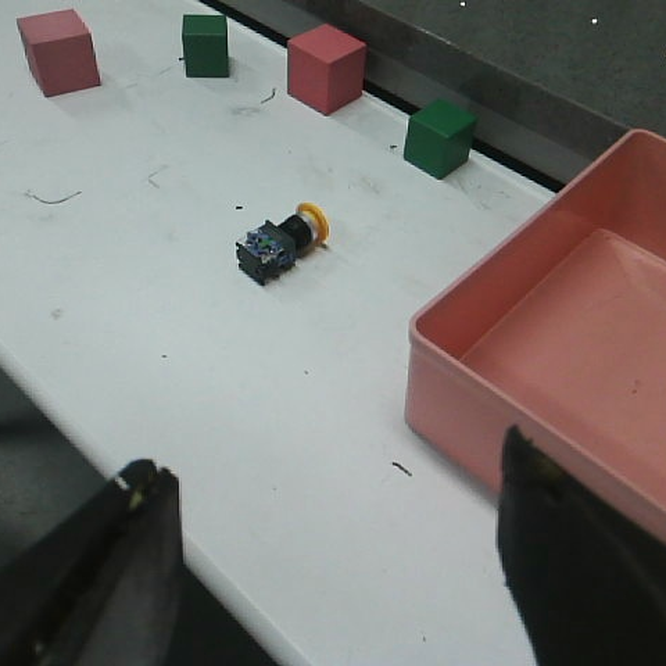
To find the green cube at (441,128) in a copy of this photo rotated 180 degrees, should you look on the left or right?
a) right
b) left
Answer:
b)
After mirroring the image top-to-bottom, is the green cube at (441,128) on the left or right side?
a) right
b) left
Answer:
a)
